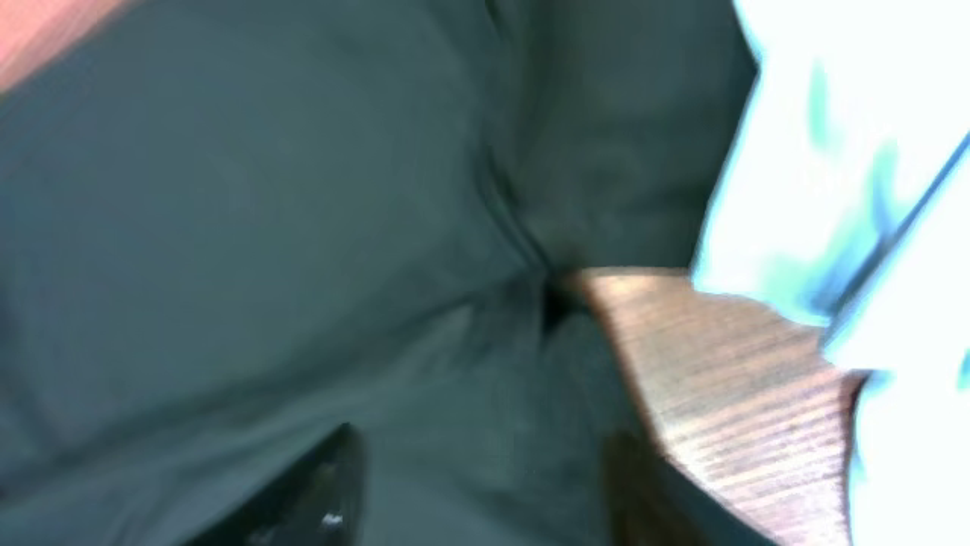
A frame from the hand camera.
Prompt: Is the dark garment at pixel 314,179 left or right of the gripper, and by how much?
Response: Left by 7.1 cm.

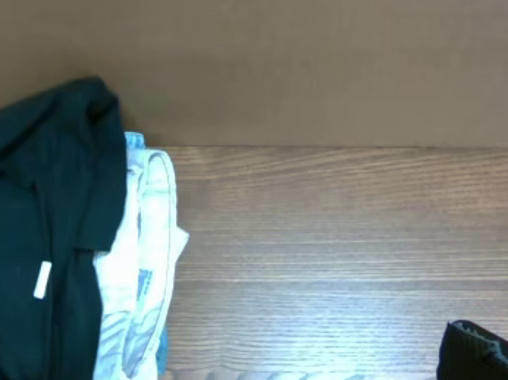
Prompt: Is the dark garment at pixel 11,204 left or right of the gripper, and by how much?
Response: Left by 17.0 cm.

